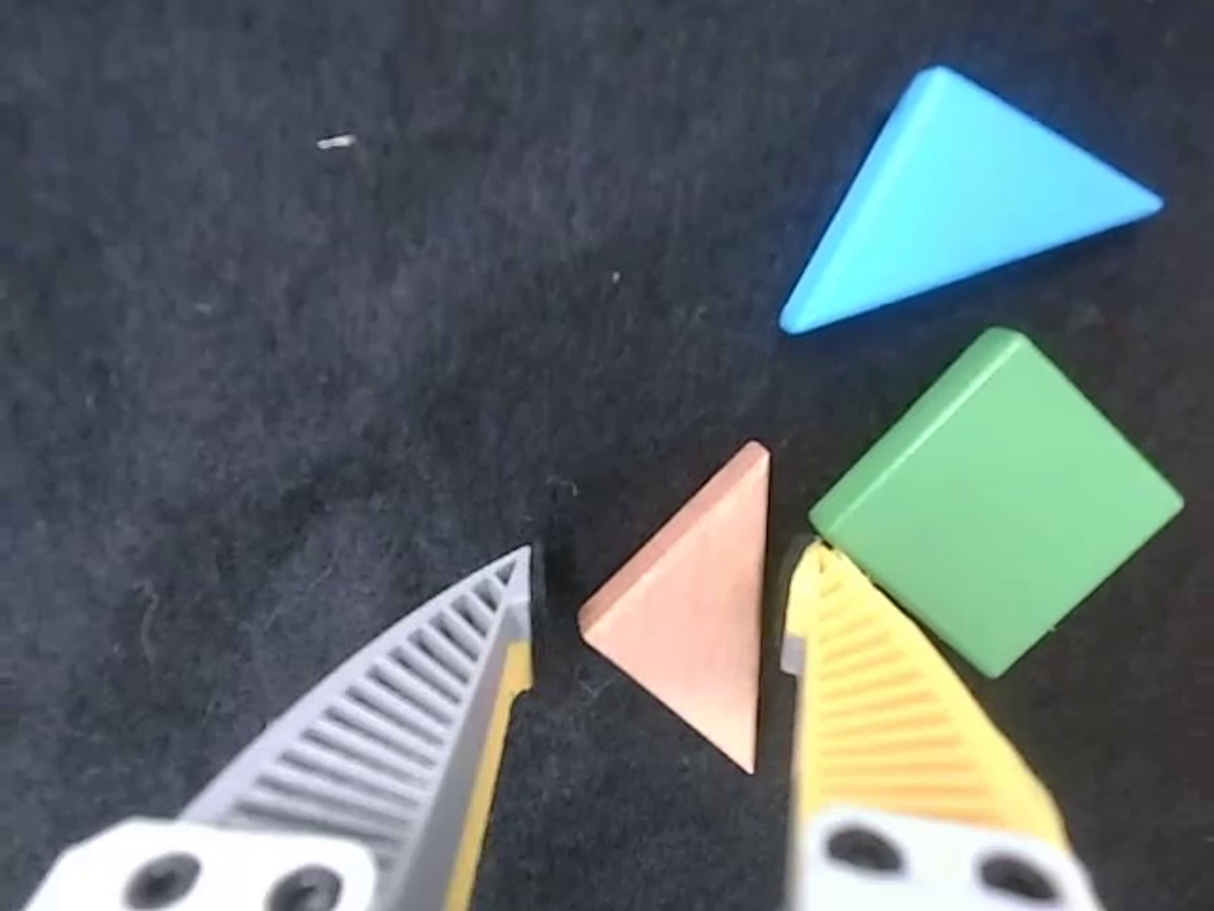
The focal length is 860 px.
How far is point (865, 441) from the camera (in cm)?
12.2
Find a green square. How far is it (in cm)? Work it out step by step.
Pixel: (1000, 501)
Opposite edges: (904, 416), (1084, 596)
Span in pixels = √((1084 − 904)² + (596 − 416)²) = 255 px
True span ≈ 3.6 cm
Depth = focal length × true span / span in pixels = 860 × 3.6 / 255 = 12.1 cm
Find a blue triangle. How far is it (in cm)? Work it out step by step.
Pixel: (968, 188)
Opposite edges: (910, 83), (974, 272)
Span in pixels = √((974 − 910)² + (272 − 83)²) = 200 px
True span ≈ 2.5 cm
Depth = focal length × true span / span in pixels = 860 × 2.5 / 200 = 10.8 cm
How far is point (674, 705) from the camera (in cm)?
12.3
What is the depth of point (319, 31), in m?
0.107
